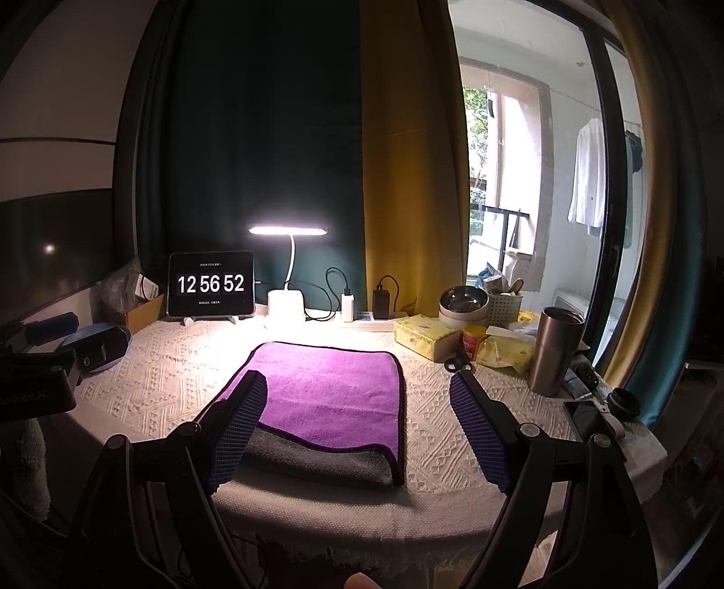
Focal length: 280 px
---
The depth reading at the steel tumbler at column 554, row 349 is 378mm.
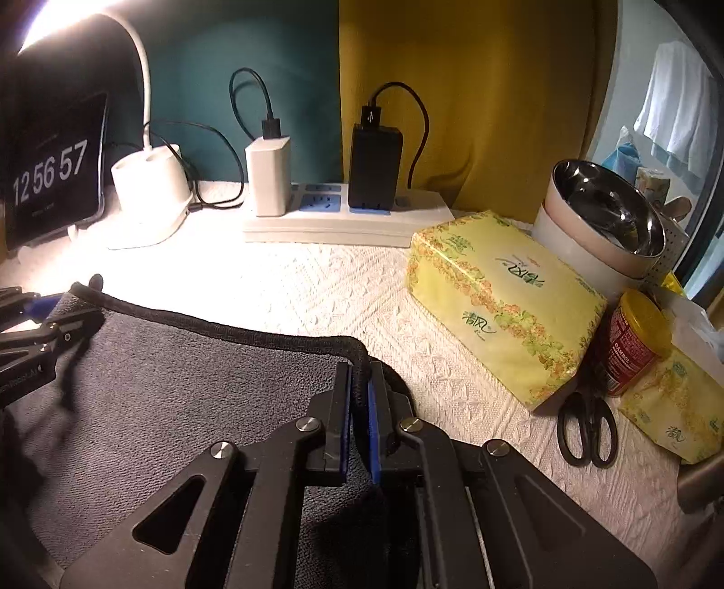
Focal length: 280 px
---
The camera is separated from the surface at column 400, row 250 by 229mm.
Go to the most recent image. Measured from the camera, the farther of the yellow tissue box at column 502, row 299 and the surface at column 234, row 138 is the surface at column 234, row 138.
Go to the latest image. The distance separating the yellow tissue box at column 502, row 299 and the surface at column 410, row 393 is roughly 68mm.
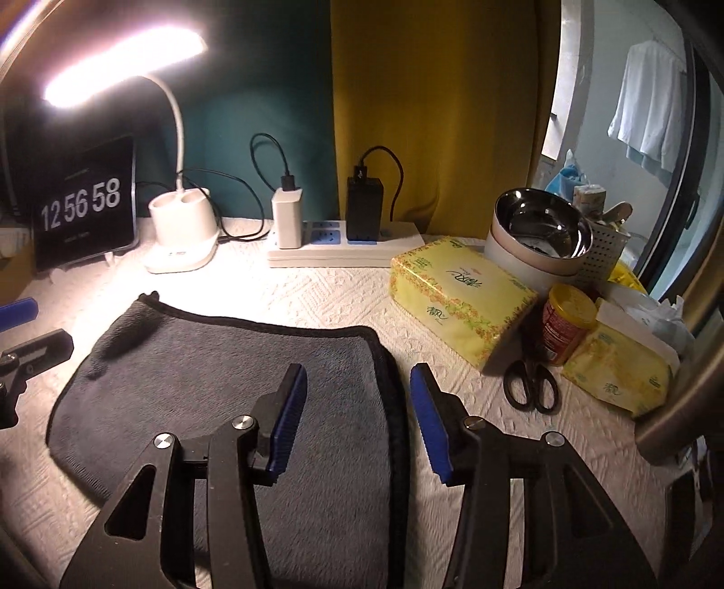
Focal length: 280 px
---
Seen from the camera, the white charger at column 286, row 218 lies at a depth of 273mm.
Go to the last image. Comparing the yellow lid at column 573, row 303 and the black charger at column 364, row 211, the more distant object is the black charger.
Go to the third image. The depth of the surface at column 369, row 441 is 162mm.
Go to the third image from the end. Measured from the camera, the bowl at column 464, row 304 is 630mm away.
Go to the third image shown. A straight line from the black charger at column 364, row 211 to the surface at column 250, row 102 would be 194mm long.
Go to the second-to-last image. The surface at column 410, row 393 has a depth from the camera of 140mm.
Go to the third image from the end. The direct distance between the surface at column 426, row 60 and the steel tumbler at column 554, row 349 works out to 679mm.
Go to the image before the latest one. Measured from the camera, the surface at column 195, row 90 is 187mm away.
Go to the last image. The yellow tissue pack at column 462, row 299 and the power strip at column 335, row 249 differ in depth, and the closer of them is the yellow tissue pack.
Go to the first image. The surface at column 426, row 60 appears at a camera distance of 474mm.
